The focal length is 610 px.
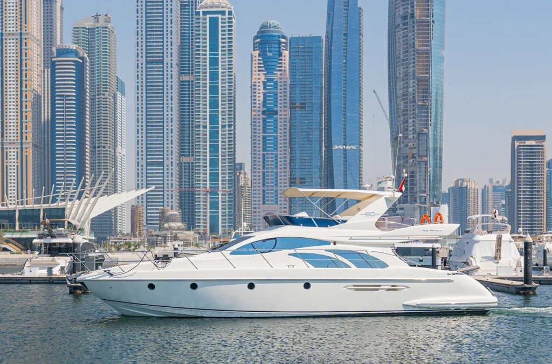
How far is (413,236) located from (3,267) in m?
63.4

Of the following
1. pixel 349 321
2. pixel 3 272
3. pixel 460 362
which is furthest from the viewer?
pixel 3 272

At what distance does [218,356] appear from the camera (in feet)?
55.4

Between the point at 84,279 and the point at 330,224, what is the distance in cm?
892

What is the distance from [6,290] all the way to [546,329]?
26.8 meters

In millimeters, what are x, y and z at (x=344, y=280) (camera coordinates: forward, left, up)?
(20344, -2279, -3253)

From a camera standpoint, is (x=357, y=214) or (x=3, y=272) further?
(x=3, y=272)

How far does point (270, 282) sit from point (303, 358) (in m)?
3.79

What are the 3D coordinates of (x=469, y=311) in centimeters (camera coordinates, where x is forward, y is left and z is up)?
(2172, -686, -460)

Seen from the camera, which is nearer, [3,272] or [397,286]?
[397,286]

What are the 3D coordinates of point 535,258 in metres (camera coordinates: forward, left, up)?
(69.19, -29.21, -8.63)

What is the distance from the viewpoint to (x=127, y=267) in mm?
21078

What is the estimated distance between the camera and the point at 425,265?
5238 centimetres

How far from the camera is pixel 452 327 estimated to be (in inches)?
799

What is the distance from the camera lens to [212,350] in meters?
17.4

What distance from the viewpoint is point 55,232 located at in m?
44.5

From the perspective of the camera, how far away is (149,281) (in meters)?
20.1

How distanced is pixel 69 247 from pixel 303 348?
29.7 metres

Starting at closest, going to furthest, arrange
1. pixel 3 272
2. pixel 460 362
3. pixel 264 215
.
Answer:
pixel 460 362
pixel 264 215
pixel 3 272

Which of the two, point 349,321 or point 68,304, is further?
point 68,304

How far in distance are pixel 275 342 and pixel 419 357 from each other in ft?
13.5

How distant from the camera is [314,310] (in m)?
20.3

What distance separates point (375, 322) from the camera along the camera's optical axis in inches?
803
